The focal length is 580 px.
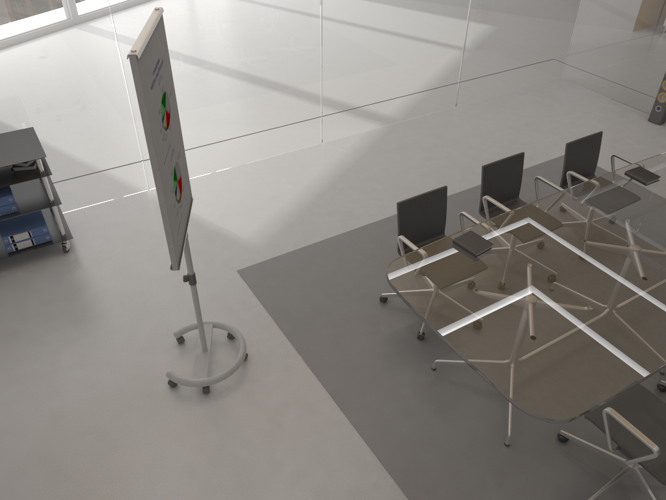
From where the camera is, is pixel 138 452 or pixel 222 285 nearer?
pixel 138 452

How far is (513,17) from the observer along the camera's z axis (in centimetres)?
669

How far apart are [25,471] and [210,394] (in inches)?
41.2

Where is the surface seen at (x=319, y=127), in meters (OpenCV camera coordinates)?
(-0.15, -1.28, 6.04)

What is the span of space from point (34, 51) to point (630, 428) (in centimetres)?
455

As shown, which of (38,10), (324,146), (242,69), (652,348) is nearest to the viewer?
(652,348)

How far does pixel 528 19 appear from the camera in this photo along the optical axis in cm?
684

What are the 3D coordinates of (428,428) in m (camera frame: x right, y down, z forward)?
(0.55, 1.03, 3.33)

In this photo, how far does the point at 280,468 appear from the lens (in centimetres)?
313

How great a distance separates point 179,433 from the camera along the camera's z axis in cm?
329

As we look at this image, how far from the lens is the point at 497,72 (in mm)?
7029

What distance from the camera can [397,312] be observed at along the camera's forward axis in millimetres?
4095

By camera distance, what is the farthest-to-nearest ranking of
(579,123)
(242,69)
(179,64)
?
(579,123)
(242,69)
(179,64)

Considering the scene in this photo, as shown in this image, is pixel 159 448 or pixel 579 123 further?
pixel 579 123

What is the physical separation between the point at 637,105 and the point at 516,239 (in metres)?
4.51

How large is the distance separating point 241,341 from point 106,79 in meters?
2.51

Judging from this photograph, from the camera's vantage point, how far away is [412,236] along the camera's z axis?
3.95 meters

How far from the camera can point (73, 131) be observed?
475cm

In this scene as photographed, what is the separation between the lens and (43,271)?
4.43m

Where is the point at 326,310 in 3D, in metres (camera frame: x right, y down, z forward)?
(-0.05, 0.43, 4.11)

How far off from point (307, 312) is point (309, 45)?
275cm

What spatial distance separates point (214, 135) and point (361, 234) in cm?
177

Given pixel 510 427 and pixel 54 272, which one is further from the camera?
pixel 54 272
